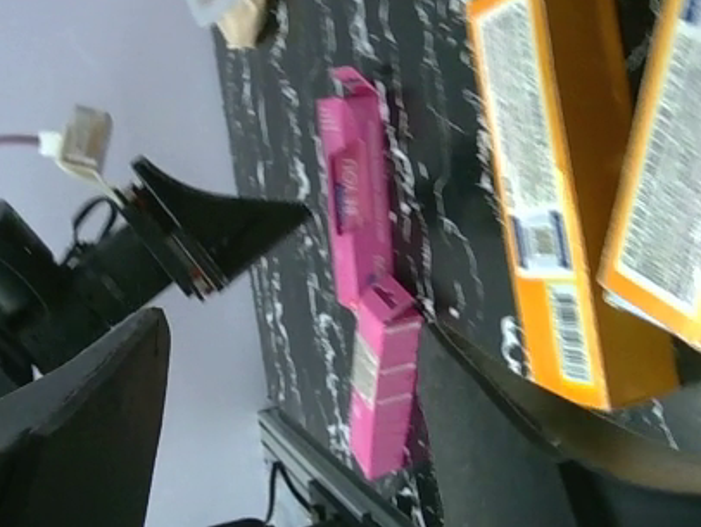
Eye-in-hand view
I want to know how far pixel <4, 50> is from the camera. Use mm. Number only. 786
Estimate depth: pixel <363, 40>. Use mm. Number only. 490
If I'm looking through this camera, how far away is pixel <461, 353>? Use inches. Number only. 4.7
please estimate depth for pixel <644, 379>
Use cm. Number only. 29.1
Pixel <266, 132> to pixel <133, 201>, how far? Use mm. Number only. 313
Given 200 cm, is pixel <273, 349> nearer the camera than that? yep
